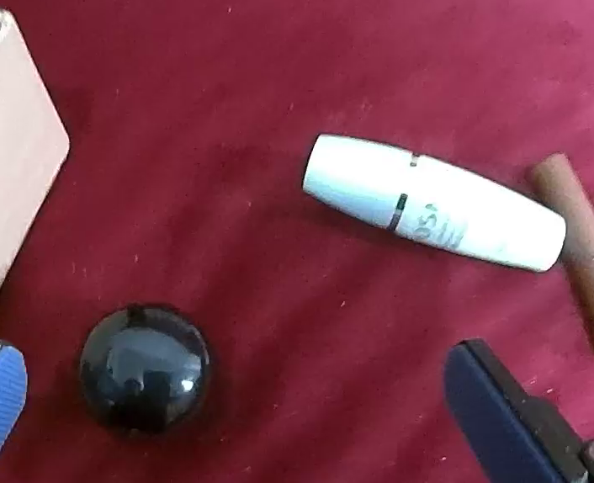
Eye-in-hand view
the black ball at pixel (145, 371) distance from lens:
0.119 m.
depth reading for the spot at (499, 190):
0.159 m.
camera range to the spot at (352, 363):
0.159 m.
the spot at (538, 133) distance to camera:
0.196 m.
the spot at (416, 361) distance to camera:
0.160 m.
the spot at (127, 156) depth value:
0.186 m.
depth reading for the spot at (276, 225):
0.176 m.
